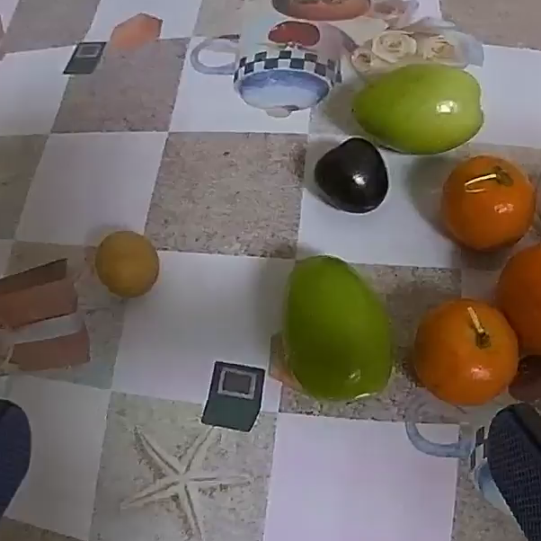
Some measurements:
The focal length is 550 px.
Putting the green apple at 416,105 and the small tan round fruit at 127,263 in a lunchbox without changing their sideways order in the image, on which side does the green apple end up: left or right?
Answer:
Right.
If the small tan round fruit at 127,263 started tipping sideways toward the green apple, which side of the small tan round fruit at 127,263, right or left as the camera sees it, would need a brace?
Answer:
Right.
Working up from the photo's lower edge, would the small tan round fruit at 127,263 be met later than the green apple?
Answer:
No.
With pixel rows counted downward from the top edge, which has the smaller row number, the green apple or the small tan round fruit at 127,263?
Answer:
The green apple.
